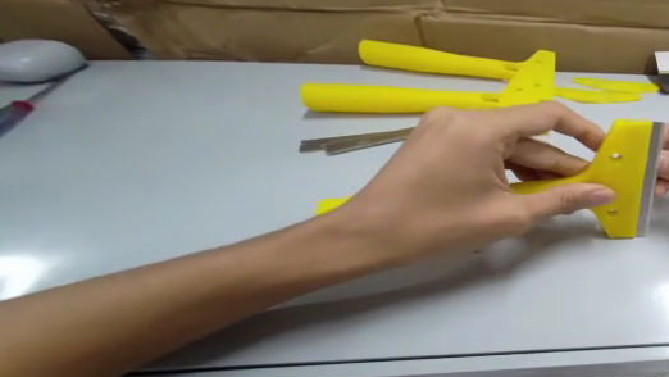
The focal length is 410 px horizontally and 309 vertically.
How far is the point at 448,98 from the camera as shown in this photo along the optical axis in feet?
1.251

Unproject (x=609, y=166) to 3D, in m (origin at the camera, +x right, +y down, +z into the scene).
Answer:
(0.117, -0.022, 0.188)

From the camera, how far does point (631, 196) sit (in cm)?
19.5

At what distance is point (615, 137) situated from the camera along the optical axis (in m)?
0.179

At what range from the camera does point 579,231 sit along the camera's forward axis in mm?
233

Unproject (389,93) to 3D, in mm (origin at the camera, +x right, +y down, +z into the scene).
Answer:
(38, -104, 403)

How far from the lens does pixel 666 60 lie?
0.339 meters

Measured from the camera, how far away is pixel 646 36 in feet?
1.178

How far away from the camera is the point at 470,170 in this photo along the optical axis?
18.1cm

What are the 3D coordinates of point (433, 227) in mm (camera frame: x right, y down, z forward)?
(32, 20, 192)

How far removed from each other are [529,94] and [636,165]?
0.689 ft

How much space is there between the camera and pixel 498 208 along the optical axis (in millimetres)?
186

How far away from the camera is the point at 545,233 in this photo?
0.794 ft
